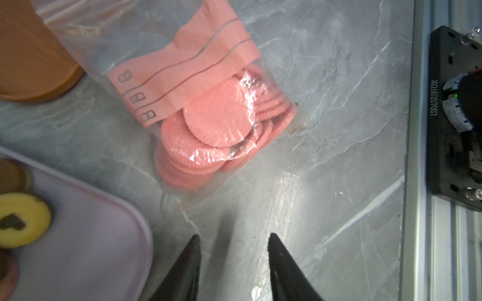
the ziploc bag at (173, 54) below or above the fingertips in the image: above
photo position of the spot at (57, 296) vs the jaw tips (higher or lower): lower
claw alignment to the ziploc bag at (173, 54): left by 1.4 in, up by 3.5 in
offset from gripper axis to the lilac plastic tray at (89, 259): left by 3.7 in, down by 0.9 in
